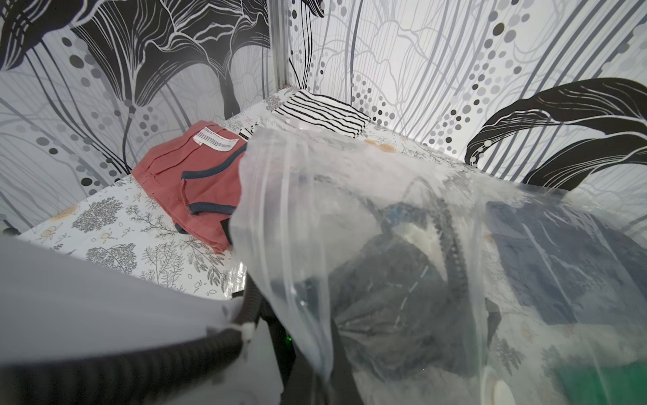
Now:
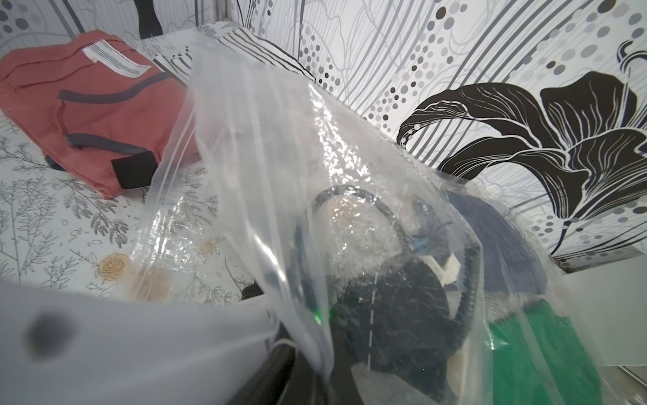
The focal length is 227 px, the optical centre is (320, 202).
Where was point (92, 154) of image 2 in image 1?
[205, 217]
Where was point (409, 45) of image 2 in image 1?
[466, 66]
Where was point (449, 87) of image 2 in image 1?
[521, 97]
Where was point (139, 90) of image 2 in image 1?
[232, 160]
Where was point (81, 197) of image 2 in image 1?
[198, 254]
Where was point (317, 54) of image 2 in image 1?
[369, 96]
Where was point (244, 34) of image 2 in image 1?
[302, 94]
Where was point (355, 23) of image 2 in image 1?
[405, 60]
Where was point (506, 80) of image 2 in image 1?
[599, 74]
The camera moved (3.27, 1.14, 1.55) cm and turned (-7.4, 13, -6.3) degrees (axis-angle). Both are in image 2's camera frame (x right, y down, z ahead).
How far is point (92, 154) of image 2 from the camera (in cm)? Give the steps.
Same point in image 1: (205, 217)
Lens distortion: small
Without the rotation = (205, 217) rotated by (7.4, -13, 6.3) degrees = (130, 170)
Shift in x = 130 - 92 = 38 px
Pixels from centre = 130 - 320 = -190 px
Depth = (focal length * move right - pixels from centre * move ahead) / shift = (227 * 3.27 - (-190) * 1.55) / 38 = (742.29 - (-294.5)) / 38 = 1036.79 / 38 = 27.3 cm
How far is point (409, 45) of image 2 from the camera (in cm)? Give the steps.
Same point in image 1: (466, 66)
Lens distortion: small, but non-square pixels can throw off triangulation
Depth by eye ≈ 43.2 cm
